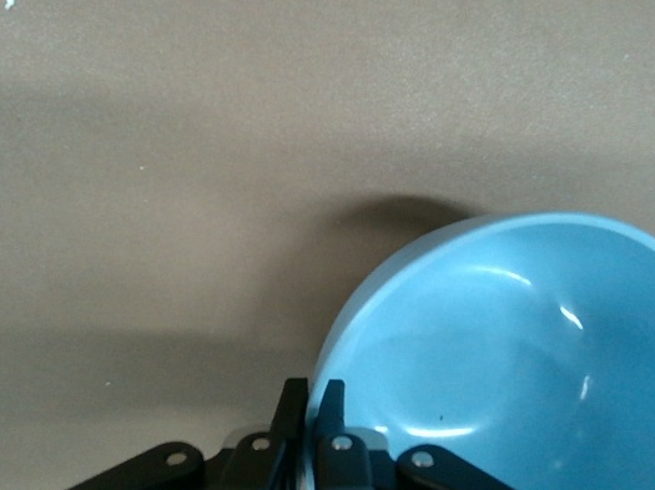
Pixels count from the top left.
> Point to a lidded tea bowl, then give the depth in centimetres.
The camera can't see the lidded tea bowl from here.
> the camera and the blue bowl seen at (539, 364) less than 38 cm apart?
Yes.
